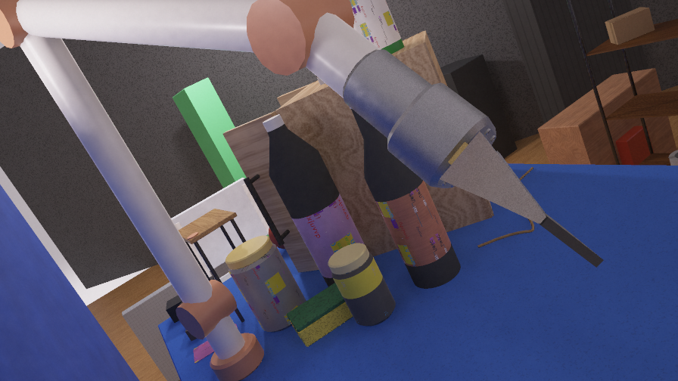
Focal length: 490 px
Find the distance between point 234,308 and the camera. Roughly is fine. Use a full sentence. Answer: The range from the camera to point 234,308 is 73cm.
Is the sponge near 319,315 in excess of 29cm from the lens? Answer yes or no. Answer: Yes
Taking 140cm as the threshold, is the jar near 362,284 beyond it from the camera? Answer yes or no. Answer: No
